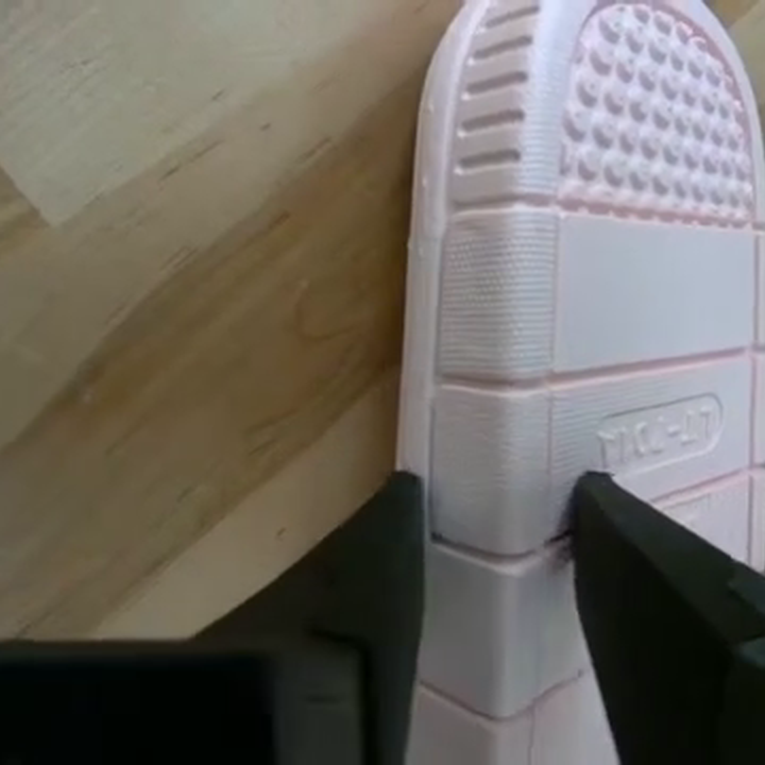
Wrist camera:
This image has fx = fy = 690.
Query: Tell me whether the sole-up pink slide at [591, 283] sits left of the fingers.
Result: no
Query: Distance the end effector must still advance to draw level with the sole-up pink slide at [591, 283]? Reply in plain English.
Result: Counting only the direction the gripper points, the sole-up pink slide at [591, 283] is ahead of the jaw tips by 1.2cm.
